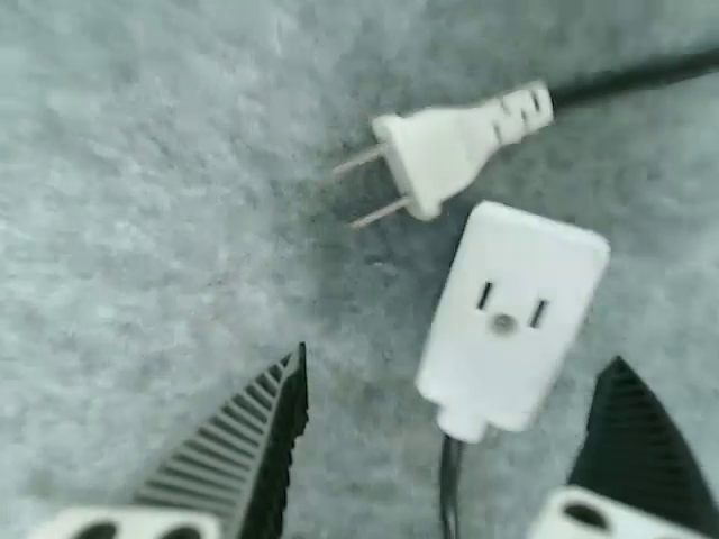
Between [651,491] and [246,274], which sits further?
[246,274]

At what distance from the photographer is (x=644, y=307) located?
0.14 metres

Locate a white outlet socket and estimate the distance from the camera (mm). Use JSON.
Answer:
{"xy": [512, 313], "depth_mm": 116}

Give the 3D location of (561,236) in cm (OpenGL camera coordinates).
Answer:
(4.4, 0.7, -10.9)

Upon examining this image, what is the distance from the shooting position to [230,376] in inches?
5.41

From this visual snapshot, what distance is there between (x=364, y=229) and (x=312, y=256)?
1.5cm

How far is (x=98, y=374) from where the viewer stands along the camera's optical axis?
0.13 m

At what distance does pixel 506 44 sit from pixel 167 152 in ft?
0.26

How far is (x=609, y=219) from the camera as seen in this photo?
5.14 inches

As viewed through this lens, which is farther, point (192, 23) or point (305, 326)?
point (305, 326)

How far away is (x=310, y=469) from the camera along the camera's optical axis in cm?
14.9

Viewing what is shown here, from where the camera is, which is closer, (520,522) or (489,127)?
(489,127)

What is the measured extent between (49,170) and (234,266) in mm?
46

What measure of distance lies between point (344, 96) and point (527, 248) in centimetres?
5.3

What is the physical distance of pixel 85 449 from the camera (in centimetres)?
14.1

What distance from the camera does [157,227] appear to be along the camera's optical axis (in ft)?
0.40

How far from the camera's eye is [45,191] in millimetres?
117

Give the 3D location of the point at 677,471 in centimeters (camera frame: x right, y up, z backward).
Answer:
(5.1, -3.2, -8.1)

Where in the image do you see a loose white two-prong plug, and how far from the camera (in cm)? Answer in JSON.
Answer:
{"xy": [448, 147], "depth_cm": 11.1}
